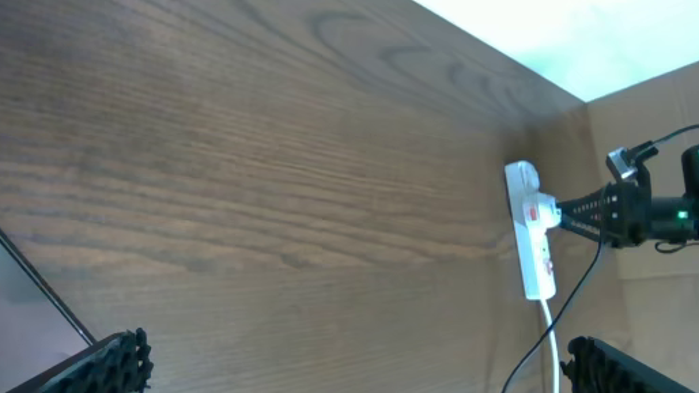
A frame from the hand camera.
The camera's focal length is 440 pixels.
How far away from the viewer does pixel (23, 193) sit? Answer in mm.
267 mm
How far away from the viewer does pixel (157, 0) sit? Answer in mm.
351 mm
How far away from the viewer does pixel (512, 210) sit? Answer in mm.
661 mm
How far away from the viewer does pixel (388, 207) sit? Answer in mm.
479 mm
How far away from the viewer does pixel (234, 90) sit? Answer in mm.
381 mm
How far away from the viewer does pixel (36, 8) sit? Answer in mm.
293 mm
